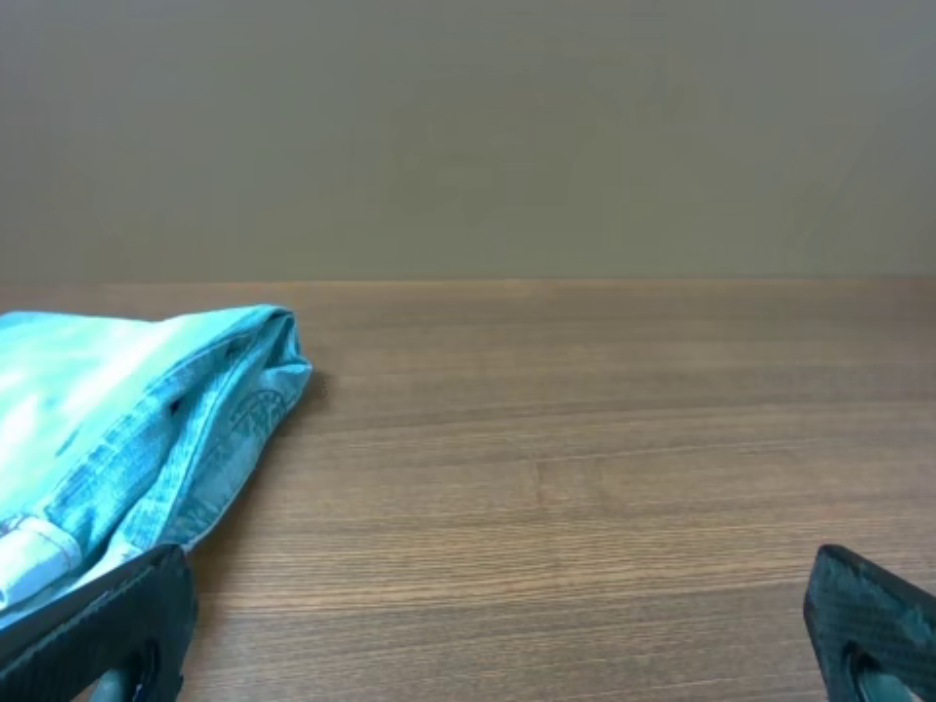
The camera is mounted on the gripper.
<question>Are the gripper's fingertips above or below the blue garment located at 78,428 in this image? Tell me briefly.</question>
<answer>The gripper's fingertips appear below the blue garment located at 78,428 in the image.</answer>
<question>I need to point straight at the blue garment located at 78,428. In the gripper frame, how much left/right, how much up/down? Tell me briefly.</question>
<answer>Move 219 millimeters left and 104 millimeters down.</answer>
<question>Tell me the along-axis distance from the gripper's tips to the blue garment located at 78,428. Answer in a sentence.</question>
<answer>Along the tool axis, the blue garment located at 78,428 sits beyond the tool tip by 200 millimeters.</answer>
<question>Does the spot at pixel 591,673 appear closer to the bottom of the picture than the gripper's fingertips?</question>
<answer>Yes.</answer>
